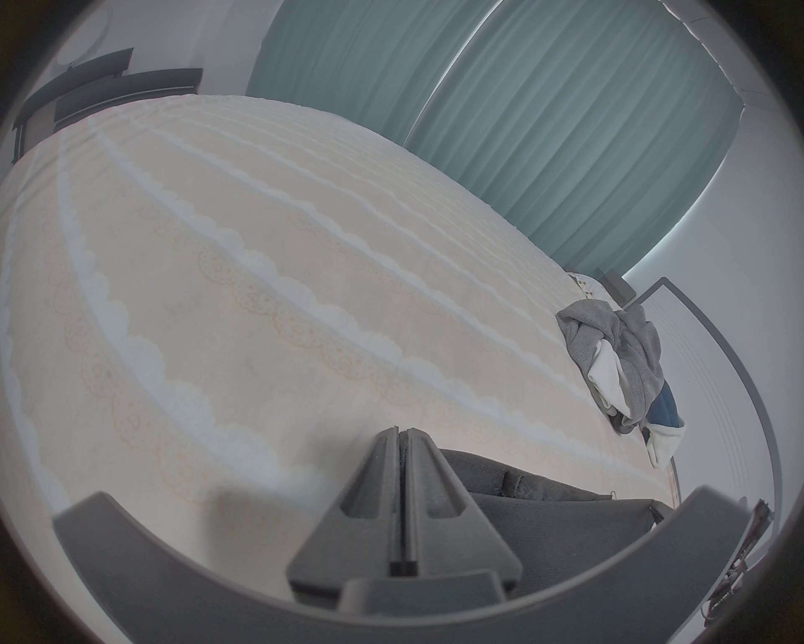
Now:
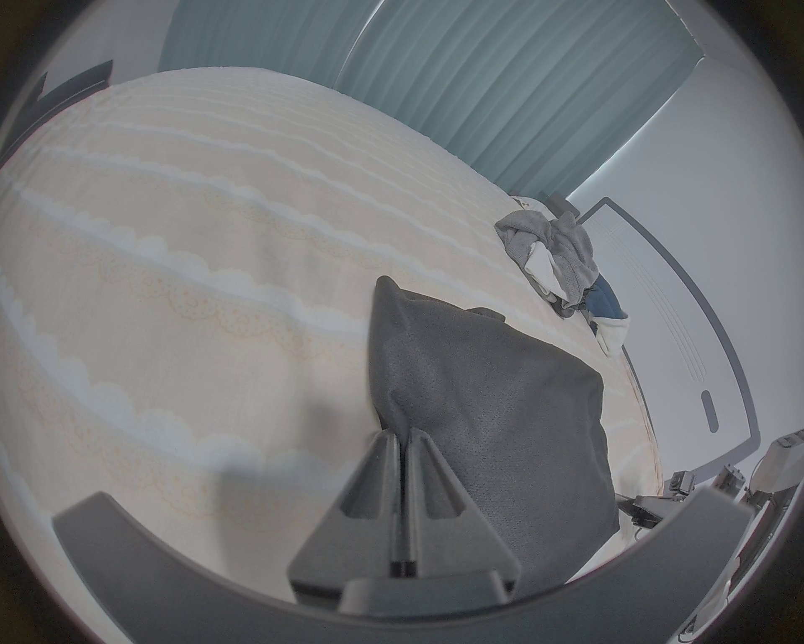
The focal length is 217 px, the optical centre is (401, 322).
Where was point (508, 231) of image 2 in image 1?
[572, 324]
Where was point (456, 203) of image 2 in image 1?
[518, 287]
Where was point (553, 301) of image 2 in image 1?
[613, 415]
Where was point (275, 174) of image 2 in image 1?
[305, 234]
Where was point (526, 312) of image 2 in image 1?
[585, 442]
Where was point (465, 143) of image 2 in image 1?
[525, 212]
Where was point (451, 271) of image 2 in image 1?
[507, 396]
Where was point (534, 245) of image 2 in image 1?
[600, 345]
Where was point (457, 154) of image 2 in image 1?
[516, 224]
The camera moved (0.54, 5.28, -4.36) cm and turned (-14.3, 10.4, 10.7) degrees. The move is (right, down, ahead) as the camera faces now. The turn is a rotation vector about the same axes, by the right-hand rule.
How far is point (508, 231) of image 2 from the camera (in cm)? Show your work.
In image 1: (572, 324)
Lens distortion: too large to triangulate
Depth by eye ≈ 38.4 cm
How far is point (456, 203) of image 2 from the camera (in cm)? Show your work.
In image 1: (518, 287)
Lens distortion: too large to triangulate
Depth by eye ≈ 35.4 cm
